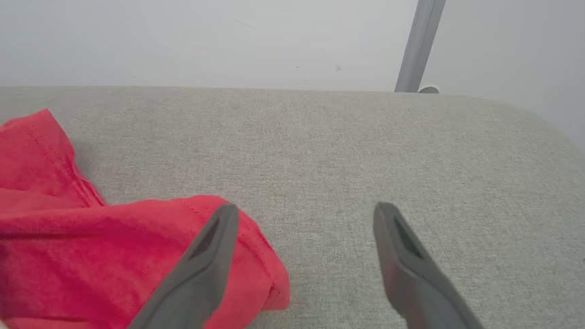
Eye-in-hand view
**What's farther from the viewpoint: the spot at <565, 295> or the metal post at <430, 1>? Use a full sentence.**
Of the spot at <565, 295> and the metal post at <430, 1>, the more remote from the camera is the metal post at <430, 1>.

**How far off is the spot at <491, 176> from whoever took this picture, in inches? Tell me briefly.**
The spot at <491, 176> appears at a camera distance of 10.9in.

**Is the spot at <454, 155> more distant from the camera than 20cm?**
Yep

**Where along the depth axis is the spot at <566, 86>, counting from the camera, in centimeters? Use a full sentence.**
From the viewpoint of this photo, the spot at <566, 86> is 67.2cm away.

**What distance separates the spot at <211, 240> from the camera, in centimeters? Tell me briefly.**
The camera is separated from the spot at <211, 240> by 9.0cm.

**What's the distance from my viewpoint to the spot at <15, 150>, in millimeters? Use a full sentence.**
The estimated depth of the spot at <15, 150> from the camera is 204mm.

